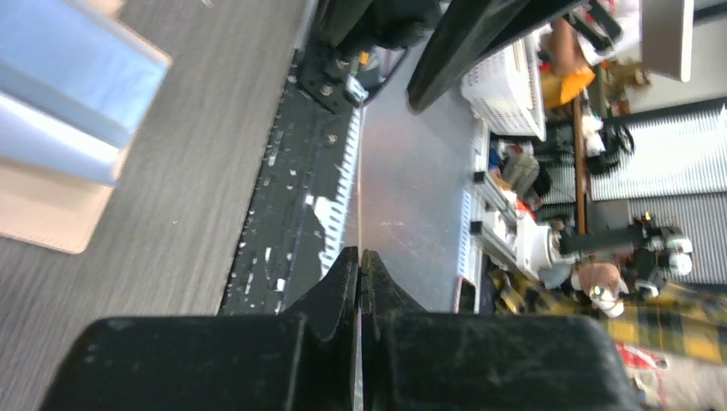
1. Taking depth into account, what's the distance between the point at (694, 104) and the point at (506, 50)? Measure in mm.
3912 mm
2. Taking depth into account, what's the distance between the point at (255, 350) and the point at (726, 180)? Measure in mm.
3964 mm
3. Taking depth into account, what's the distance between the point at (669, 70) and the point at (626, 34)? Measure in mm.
509 mm
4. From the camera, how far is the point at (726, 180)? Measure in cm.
283 cm
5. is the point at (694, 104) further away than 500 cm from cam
No
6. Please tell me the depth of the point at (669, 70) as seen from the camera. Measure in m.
0.83 m
